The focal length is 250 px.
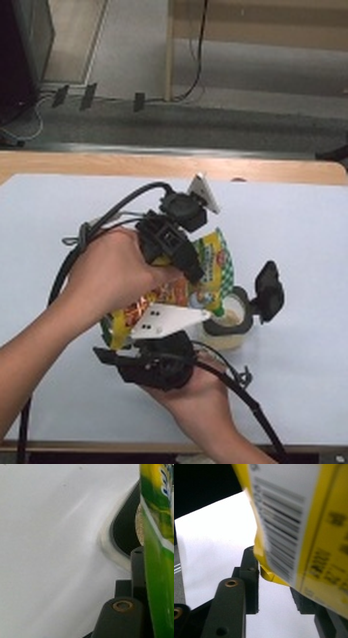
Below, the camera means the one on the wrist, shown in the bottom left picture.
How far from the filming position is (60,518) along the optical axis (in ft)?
0.82

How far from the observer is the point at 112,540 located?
18.0 cm

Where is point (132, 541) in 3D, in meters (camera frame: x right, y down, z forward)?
(0.032, -0.006, 0.174)

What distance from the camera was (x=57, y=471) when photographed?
0.25m

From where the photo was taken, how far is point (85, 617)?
0.25 metres

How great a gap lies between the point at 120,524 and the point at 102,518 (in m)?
0.08

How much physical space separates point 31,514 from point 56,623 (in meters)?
0.10

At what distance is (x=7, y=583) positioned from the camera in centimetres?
24.4

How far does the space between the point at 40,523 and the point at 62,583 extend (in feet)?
0.20

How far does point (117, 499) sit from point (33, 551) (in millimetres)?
96

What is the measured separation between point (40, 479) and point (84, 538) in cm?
6.8

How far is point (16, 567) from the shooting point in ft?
0.81

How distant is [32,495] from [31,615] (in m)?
0.11

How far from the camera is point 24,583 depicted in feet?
0.81

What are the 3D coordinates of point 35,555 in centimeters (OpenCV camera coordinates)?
(-4.6, 0.5, 24.7)

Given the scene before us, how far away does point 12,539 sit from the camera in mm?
246

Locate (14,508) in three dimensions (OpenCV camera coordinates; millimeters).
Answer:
(-64, -38, 247)

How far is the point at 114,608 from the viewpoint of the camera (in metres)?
0.08
